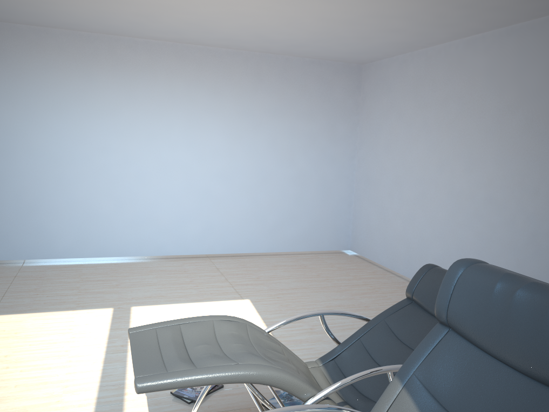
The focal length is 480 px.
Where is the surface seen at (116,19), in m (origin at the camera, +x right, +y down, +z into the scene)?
(-1.72, -2.04, 5.23)

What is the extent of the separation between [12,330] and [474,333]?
3.78m

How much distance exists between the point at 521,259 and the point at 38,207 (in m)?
5.59

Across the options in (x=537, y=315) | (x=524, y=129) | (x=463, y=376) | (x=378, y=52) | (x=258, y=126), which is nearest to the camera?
(x=537, y=315)

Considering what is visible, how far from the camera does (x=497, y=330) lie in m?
1.72

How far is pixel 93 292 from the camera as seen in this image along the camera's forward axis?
16.8 feet

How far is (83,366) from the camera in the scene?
350cm

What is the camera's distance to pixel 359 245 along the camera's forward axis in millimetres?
7415

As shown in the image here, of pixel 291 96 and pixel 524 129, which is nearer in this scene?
pixel 524 129

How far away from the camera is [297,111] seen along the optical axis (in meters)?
7.07

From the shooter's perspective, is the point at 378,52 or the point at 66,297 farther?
the point at 378,52

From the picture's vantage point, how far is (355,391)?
8.63ft

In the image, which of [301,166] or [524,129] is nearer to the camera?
[524,129]

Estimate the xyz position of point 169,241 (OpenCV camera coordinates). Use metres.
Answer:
(-1.47, 0.49, 6.71)

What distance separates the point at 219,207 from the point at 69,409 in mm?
4145

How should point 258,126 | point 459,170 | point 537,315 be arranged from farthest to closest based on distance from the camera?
1. point 258,126
2. point 459,170
3. point 537,315

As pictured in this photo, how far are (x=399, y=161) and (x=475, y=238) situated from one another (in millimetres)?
1683

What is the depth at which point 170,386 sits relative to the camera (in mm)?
1979

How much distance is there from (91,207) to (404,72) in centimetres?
449

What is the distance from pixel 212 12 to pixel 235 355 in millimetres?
3656

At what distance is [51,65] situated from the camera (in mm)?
5911

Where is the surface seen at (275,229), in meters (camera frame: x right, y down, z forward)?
(0.01, 0.35, 7.21)

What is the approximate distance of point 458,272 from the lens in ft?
6.38
